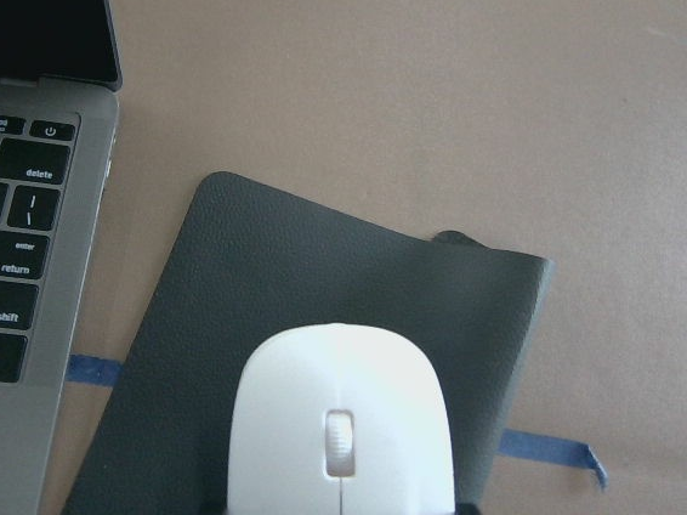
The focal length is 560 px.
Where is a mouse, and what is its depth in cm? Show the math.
Pixel: (321, 460)
Edge pixels: (232, 419), (447, 419)
Size in pixels = 447 - 232 = 215 px
Real size ≈ 5.9 cm
Depth = focal length × real size / size in pixels = 560 × 5.9 / 215 = 15.4 cm
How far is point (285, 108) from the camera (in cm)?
25.1
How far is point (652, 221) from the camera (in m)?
0.256
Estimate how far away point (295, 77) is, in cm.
25.5
